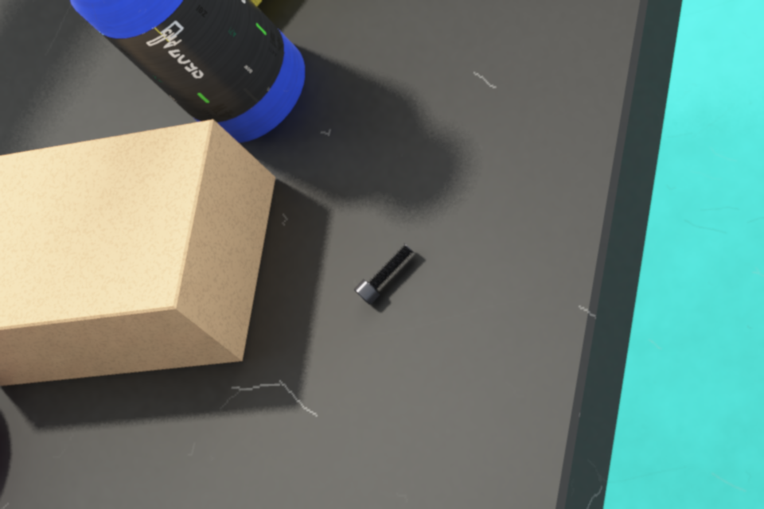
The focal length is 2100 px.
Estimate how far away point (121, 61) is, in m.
0.82
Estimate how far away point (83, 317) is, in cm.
70.8
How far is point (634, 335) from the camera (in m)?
1.55
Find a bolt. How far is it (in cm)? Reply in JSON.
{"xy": [381, 277], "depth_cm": 70.3}
